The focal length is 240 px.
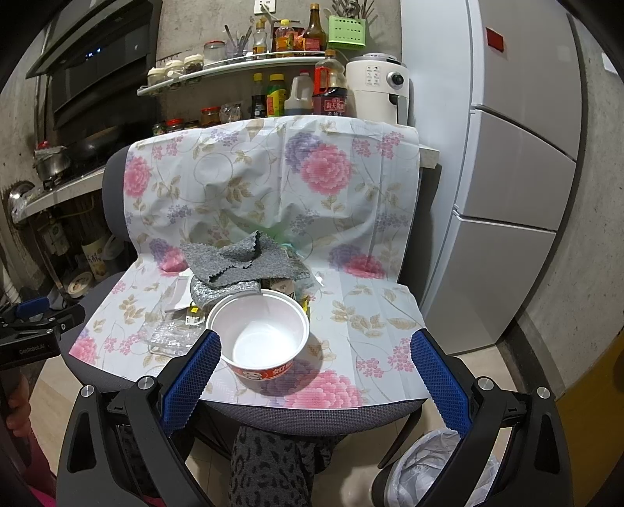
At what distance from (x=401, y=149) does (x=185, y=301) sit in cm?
54.3

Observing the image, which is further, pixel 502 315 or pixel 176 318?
pixel 502 315

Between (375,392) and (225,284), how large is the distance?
28.5 cm

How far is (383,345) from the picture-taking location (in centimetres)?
37.9

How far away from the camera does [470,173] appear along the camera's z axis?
1.403 ft

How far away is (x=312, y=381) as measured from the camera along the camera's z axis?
1.074 ft

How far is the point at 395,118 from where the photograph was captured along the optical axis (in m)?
0.629

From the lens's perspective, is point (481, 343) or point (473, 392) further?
point (481, 343)

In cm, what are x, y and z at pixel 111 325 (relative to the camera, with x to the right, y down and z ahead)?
(-45.0, 13.1, 38.1)

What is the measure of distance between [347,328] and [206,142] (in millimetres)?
495

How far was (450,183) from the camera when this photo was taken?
20.44 inches

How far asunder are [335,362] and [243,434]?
0.631 ft

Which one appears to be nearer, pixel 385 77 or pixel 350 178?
pixel 350 178

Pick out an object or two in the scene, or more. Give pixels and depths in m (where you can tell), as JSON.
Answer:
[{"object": "fridge", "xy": [507, 176], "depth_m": 0.412}, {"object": "white bag", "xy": [433, 472]}, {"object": "clear plastic tray", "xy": [168, 335]}, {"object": "empty red-and-white noodle bowl", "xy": [259, 339], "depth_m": 0.390}, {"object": "grey rag", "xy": [242, 261], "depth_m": 0.460}]

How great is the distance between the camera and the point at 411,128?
0.462 meters

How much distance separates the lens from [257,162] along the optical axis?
475mm

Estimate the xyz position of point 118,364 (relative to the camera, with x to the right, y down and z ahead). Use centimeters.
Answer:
(-35.8, 18.0, 30.2)

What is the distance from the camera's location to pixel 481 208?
0.469 meters
